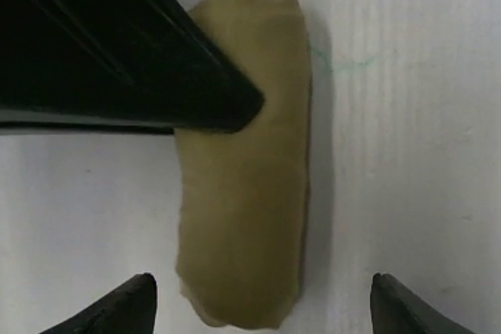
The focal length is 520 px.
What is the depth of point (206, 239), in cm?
15.9
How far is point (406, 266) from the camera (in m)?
0.17
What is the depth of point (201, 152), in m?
0.15
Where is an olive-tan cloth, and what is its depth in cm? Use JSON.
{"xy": [242, 215], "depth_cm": 15.5}
